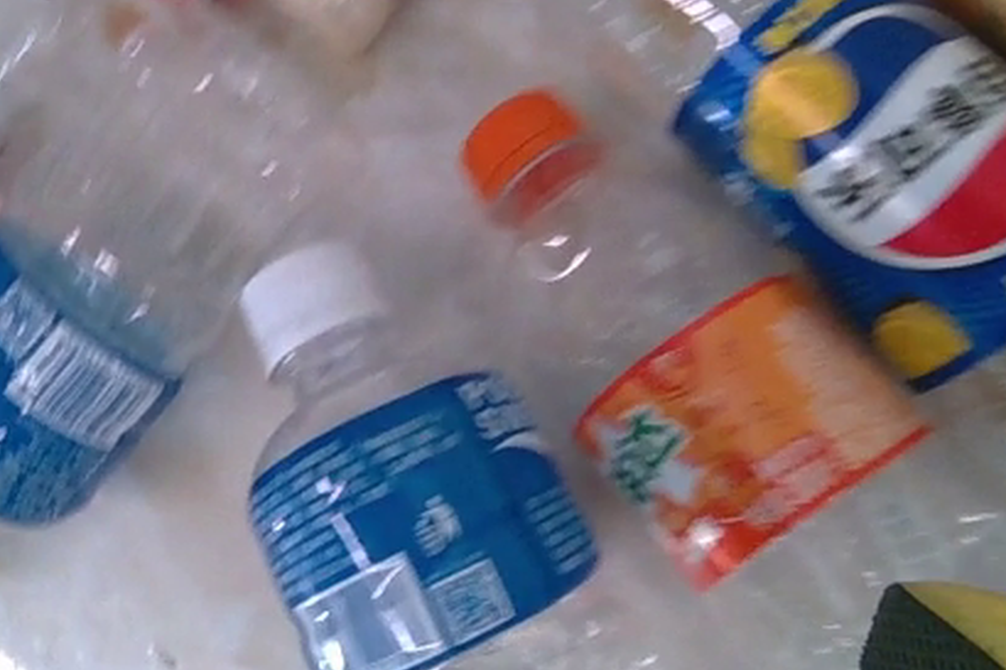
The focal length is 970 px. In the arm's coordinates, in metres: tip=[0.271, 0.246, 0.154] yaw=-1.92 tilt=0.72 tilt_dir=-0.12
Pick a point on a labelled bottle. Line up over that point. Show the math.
Labelled bottle: at (965, 227)
Where the gripper would land: (493, 574)
Error right in the picture: about 0.088 m
Error up in the picture: about 0.062 m
Picture right, in the arm's axes = (cos(yaw), sin(yaw)) = (cos(-1.92), sin(-1.92)) = (-0.342, -0.940)
Picture up, in the arm's axes = (-sin(yaw), cos(yaw)) = (0.940, -0.342)
Move = error right * picture right + error up * picture up = 0.088 * (-0.342, -0.940) + 0.062 * (0.940, -0.342) = (0.028, -0.104) m
New position = tip + move = (0.271, 0.246) + (0.028, -0.104) = (0.299, 0.142) m
Length of the move = sqrt(0.028^2 + (-0.104)^2) = 0.108 m
Lined up to begin with (within 0.02 m)? 0.108 >= 0.02, so no
